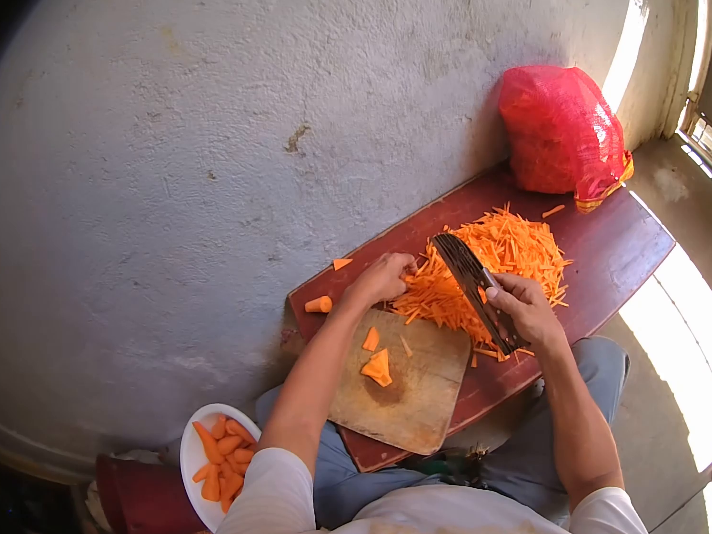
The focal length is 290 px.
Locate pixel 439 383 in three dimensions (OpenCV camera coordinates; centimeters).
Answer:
(13.9, 20.0, 45.4)

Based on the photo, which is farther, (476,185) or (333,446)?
(476,185)

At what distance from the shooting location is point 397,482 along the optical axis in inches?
16.93

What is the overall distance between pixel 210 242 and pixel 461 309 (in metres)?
0.48

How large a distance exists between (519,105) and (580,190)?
0.717 feet

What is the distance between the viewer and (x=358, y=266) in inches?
25.91

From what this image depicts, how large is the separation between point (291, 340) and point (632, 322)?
1.08 metres

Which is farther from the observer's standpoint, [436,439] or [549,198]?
[549,198]

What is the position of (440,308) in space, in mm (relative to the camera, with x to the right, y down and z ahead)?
(148, 74, 498)

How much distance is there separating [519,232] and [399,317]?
0.28m

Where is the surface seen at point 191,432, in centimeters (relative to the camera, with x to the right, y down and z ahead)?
(-45.3, 42.3, 58.9)

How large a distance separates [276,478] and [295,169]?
1.508ft

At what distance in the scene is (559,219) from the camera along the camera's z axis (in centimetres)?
51.6

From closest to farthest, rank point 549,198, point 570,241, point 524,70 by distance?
point 524,70 → point 570,241 → point 549,198

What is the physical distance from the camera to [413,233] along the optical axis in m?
0.64

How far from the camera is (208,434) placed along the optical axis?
0.60 meters

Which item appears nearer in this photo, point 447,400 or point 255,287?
point 447,400

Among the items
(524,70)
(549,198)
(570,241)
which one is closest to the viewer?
(524,70)

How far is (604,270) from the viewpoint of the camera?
1.407 ft

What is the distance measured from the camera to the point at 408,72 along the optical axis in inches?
16.05

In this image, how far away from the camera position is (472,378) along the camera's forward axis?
464 millimetres

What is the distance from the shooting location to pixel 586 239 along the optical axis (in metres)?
0.47

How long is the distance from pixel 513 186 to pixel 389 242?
32.5 centimetres
